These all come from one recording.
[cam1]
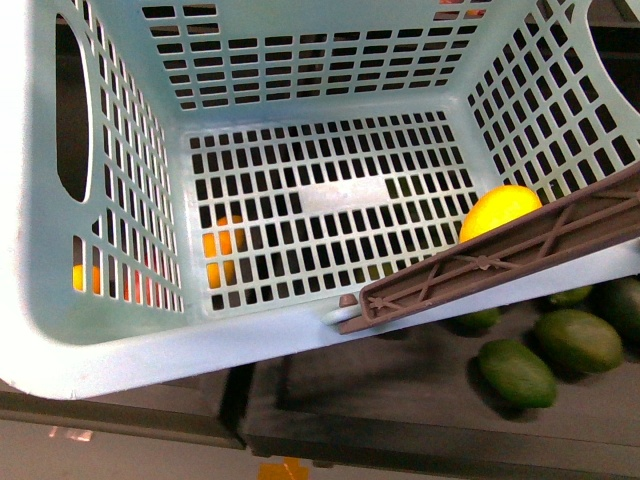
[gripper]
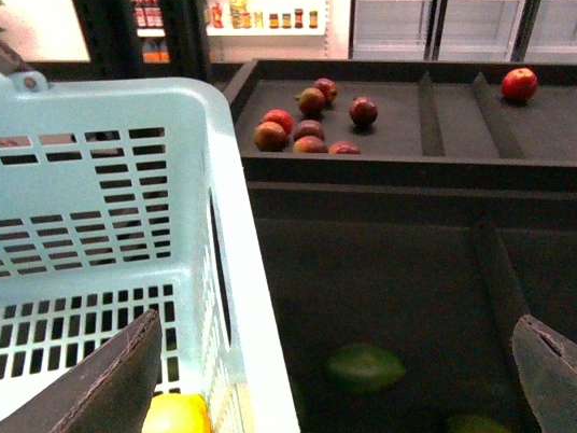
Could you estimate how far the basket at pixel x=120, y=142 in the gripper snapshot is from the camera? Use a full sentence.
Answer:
The camera sees the basket at pixel x=120, y=142 in the gripper snapshot at a depth of 0.318m.
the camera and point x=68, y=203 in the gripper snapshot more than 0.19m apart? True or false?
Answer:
true
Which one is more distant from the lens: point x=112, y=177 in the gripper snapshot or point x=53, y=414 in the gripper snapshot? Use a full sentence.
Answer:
Checking point x=112, y=177 in the gripper snapshot against point x=53, y=414 in the gripper snapshot, the farther from the camera turns out to be point x=112, y=177 in the gripper snapshot.
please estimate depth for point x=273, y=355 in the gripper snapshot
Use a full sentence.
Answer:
In camera coordinates, point x=273, y=355 in the gripper snapshot has a depth of 0.183m.
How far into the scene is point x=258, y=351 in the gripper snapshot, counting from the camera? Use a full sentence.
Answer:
Point x=258, y=351 in the gripper snapshot has a depth from the camera of 0.183m.
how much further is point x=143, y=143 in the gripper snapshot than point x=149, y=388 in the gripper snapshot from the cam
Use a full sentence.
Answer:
From the camera, point x=143, y=143 in the gripper snapshot is more distant than point x=149, y=388 in the gripper snapshot by 0.226m.
